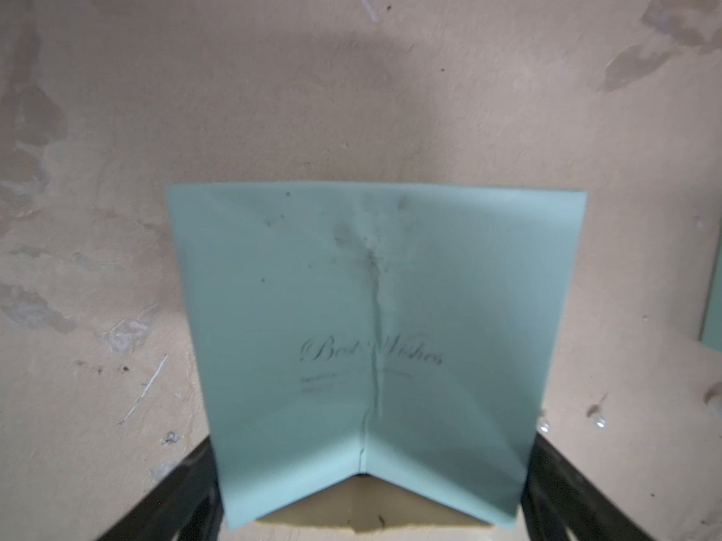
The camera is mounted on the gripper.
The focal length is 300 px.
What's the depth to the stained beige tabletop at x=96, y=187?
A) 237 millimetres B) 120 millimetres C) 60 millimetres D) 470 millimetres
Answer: B
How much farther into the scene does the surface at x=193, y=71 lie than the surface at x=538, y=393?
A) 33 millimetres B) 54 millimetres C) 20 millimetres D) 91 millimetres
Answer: A
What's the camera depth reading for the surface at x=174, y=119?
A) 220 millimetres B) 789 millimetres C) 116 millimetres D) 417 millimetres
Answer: C
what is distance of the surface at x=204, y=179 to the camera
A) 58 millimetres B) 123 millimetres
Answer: B
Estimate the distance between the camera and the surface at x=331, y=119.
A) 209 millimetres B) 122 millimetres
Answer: B
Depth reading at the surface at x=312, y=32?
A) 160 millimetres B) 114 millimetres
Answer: B
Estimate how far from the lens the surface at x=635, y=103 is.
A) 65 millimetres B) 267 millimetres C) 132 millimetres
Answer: C
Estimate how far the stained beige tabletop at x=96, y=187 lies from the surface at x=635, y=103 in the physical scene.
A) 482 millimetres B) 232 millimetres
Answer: B
